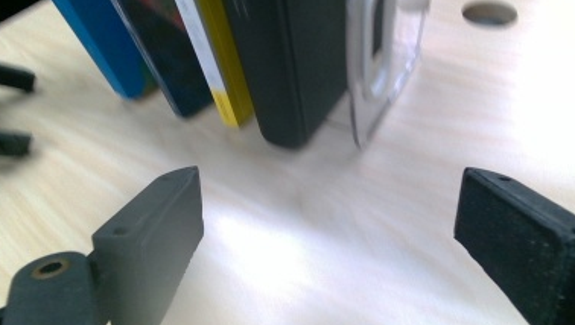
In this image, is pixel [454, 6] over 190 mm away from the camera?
yes
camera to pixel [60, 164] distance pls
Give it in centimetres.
27.6 cm
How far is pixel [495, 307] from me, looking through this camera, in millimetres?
165 mm
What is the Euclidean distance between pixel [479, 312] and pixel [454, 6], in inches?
11.5 in
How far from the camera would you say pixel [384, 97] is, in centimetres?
24.2 cm
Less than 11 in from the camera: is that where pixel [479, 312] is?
yes
